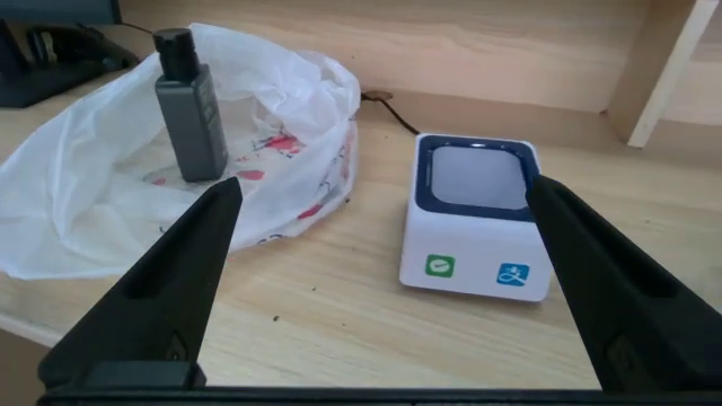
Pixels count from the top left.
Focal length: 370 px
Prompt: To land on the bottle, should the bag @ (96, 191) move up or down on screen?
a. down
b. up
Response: b. up

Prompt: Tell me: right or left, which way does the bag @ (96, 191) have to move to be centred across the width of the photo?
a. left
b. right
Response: b. right

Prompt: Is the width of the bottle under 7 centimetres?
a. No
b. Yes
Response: b. Yes

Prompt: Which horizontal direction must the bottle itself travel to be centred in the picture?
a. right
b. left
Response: a. right

